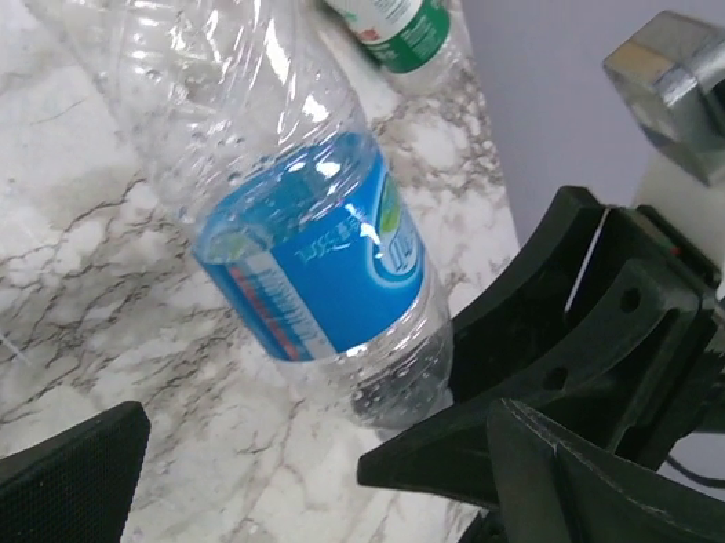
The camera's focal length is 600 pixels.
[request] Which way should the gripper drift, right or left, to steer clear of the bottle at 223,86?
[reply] right
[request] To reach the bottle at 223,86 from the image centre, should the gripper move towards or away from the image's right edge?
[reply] away from
